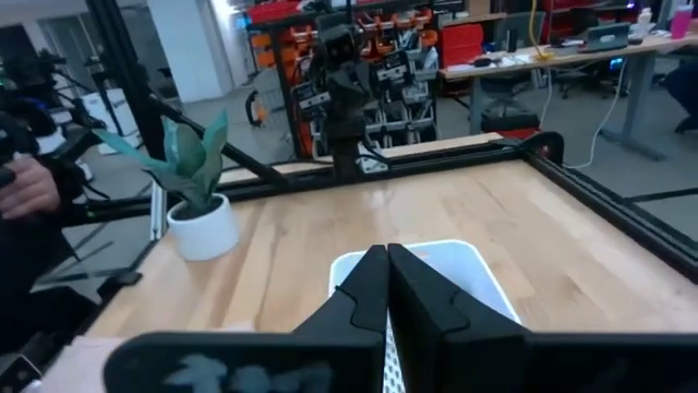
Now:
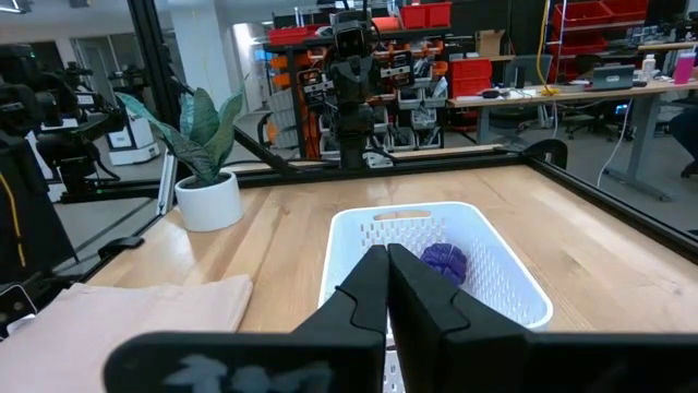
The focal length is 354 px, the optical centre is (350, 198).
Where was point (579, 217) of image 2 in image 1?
[579, 228]
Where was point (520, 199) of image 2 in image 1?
[519, 205]
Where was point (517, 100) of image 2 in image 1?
[510, 68]
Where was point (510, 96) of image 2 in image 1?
[503, 63]
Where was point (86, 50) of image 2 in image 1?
[57, 32]
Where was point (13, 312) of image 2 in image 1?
[18, 383]
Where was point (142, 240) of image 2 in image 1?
[139, 275]
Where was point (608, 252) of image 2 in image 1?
[608, 273]
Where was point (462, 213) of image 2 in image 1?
[459, 251]
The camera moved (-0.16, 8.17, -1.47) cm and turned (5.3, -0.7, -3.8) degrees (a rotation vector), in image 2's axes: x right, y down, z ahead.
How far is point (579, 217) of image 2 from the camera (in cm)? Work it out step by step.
In image 1: (579, 228)
Lens distortion: small
With the camera's turn undone = (579, 228) rotated by (-5.3, 0.7, 3.8) degrees = (585, 277)
Shift in y = 277 - 217 = 60 px
Pixels from centre = 277 - 198 = 79 px
Depth = (focal length * move down - pixels from centre * move ahead) / shift = (354 * 8.17 - 79 * (-1.47)) / 60 = (2892.18 - (-116.13)) / 60 = 3008.31 / 60 = 50.1 cm
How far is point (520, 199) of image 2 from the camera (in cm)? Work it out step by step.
In image 1: (519, 205)
Lens distortion: small
With the camera's turn undone = (519, 205) rotated by (-5.3, 0.7, 3.8) degrees = (524, 250)
Shift in y = 250 - 199 = 51 px
Pixels from centre = 250 - 198 = 52 px
Depth = (focal length * move down - pixels from centre * move ahead) / shift = (354 * 8.17 - 52 * (-1.47)) / 51 = (2892.18 - (-76.44)) / 51 = 2968.62 / 51 = 58.2 cm
